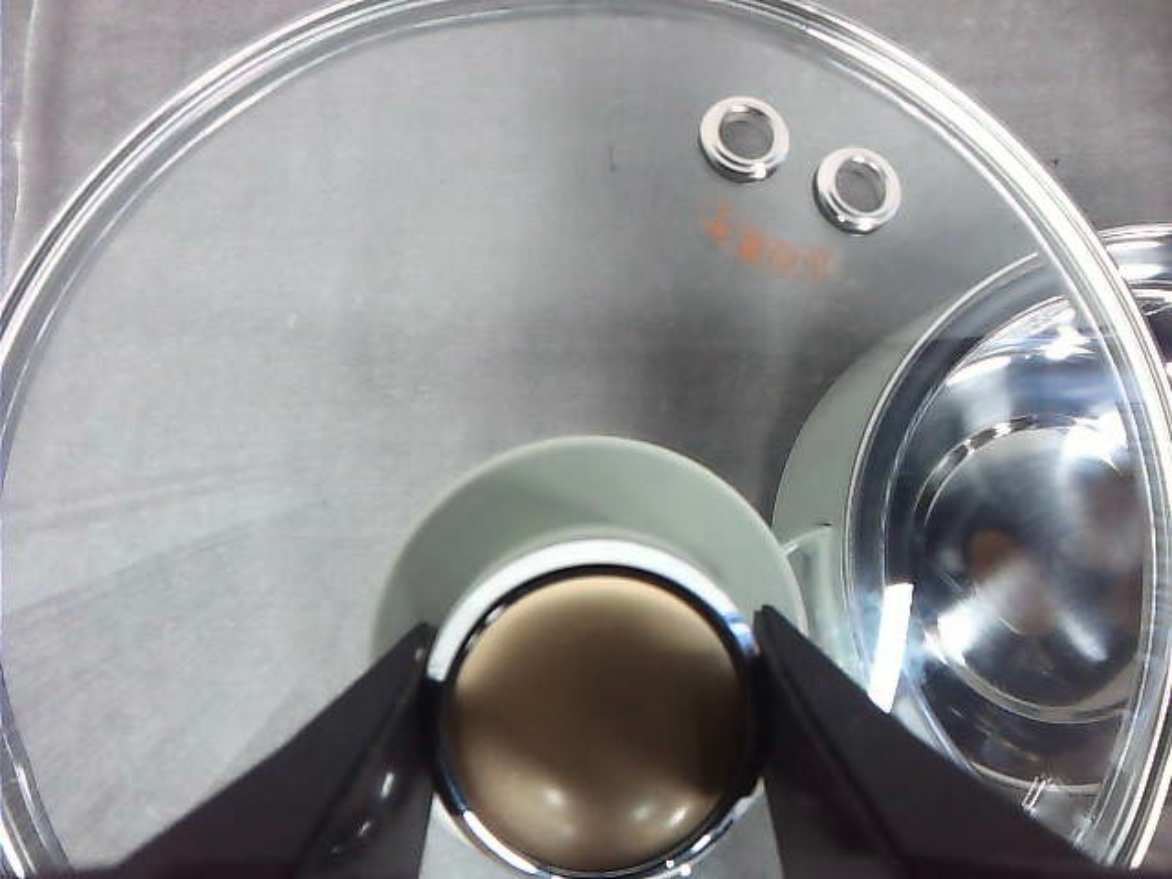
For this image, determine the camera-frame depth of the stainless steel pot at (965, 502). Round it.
39 centimeters.
